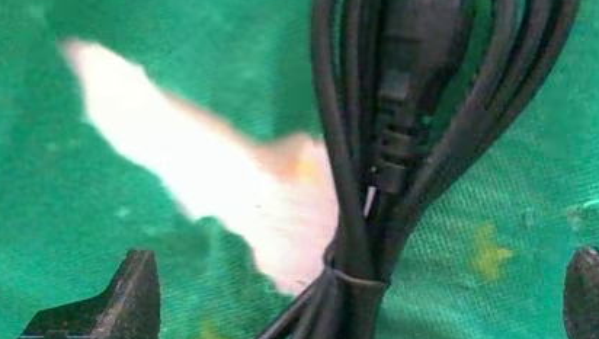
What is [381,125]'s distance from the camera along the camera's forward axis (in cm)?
15.1

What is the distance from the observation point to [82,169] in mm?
194

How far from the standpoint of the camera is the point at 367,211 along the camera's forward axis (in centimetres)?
15.5

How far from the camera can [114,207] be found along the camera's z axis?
19.6cm

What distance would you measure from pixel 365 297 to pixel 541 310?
0.07m

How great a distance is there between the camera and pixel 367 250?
0.506 ft

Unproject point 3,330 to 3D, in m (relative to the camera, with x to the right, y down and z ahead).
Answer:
(-0.098, 0.054, 0.206)

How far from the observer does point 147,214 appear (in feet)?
0.64

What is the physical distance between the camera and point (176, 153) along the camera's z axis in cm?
19.1

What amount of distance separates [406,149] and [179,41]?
0.08 metres

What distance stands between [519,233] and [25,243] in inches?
6.16

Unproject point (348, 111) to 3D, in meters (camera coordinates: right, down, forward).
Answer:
(0.012, -0.014, 0.153)

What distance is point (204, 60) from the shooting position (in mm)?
185

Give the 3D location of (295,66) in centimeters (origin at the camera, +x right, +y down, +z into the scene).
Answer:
(-0.1, -2.9, 18.4)

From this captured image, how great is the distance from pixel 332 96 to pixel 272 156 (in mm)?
45

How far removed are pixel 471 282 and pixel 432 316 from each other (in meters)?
0.02

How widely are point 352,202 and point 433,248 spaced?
0.182ft

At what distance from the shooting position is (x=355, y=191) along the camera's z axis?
15.2 centimetres
